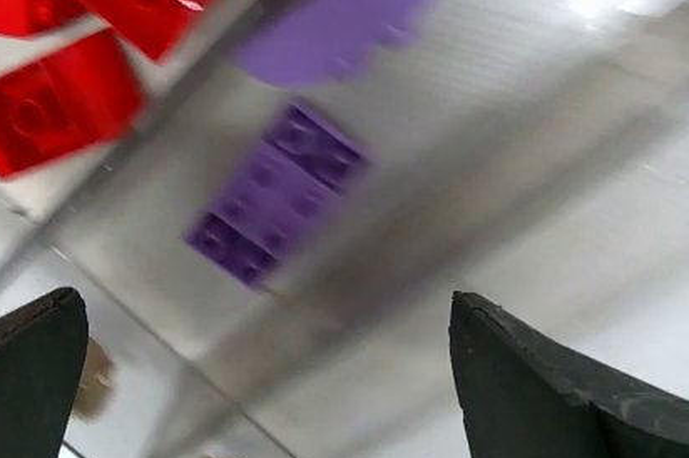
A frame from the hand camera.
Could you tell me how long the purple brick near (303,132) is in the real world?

0.029 meters

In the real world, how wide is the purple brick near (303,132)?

0.016 meters

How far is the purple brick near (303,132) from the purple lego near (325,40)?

0.033 meters

